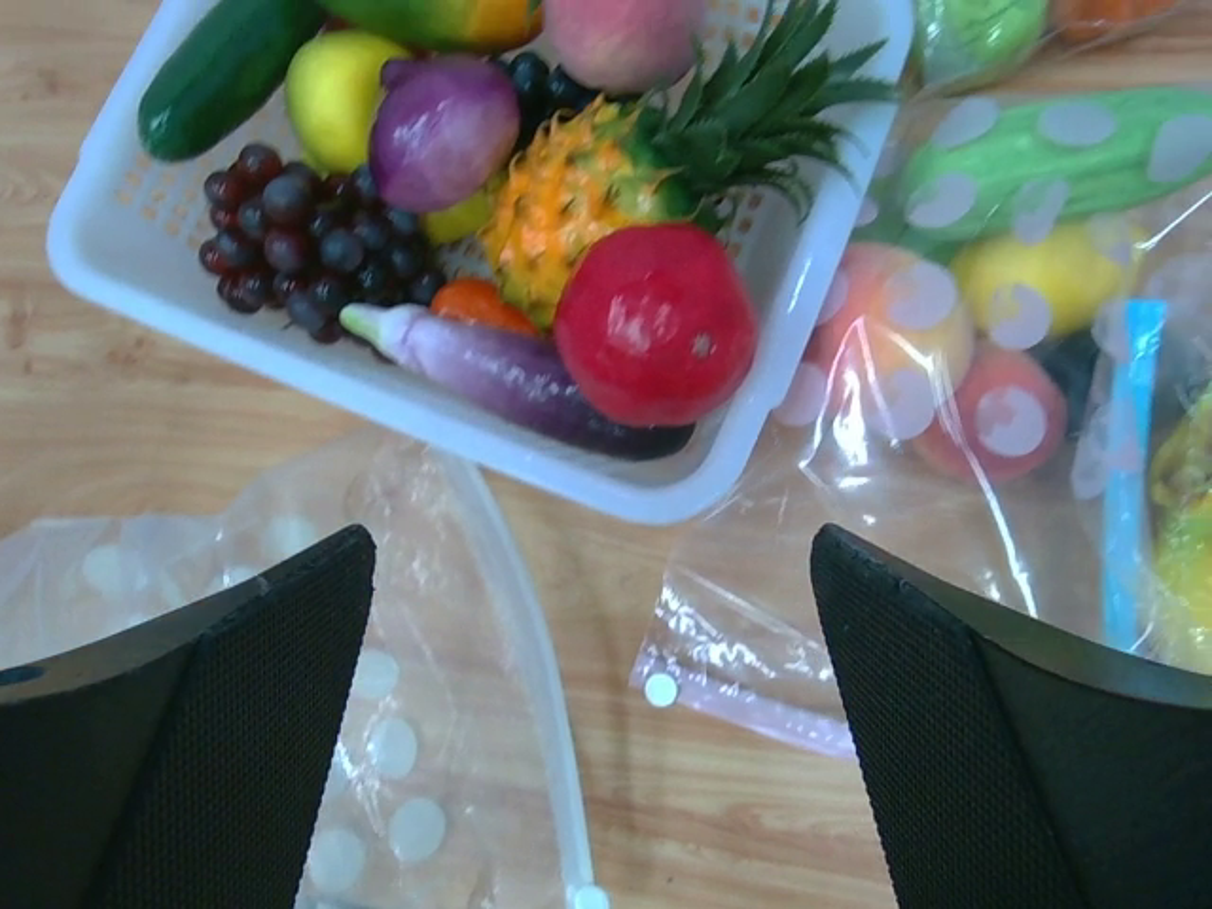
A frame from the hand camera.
true distance the pineapple at (637,161) to the dark green cucumber at (230,65): 21 centimetres
the red fruit at (654,317) distance to camera: 25 centimetres
distance camera to the eggplant at (506,370): 33 centimetres
